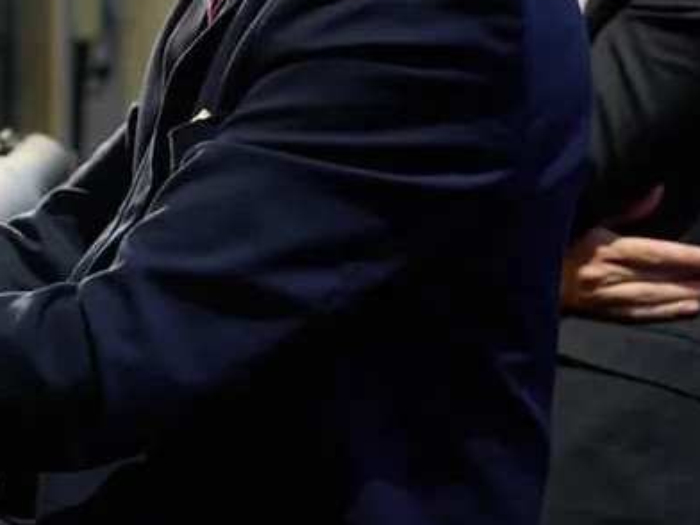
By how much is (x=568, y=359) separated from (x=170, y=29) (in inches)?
18.8

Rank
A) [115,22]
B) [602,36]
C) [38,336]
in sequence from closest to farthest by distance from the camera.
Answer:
[38,336], [602,36], [115,22]

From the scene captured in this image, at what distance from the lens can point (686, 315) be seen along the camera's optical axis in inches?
60.9

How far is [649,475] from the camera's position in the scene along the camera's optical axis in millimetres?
1532

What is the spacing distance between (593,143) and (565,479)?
29 centimetres

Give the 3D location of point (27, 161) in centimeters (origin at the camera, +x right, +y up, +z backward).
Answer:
(-34, 11, -191)

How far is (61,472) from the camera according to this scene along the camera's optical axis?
963 millimetres

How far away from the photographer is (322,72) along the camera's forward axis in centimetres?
91

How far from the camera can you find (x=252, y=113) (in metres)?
0.91

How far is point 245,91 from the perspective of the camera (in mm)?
963

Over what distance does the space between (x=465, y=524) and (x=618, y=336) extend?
1.94ft

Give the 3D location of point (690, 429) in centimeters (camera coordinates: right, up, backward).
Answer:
(29, -14, -154)

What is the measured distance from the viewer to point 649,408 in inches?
60.5

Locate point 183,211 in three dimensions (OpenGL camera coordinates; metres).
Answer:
(-0.08, 0.03, -0.89)

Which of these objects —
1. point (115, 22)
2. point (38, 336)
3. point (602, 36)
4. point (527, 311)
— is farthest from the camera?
point (115, 22)

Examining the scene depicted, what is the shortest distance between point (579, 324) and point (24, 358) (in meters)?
0.80

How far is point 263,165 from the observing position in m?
0.89

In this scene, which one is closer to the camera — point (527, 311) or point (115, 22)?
point (527, 311)

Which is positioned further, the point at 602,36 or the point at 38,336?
the point at 602,36

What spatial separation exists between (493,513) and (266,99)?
0.27m

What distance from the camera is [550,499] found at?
155 cm

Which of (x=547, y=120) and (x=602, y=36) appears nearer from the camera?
(x=547, y=120)

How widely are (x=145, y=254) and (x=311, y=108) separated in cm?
11
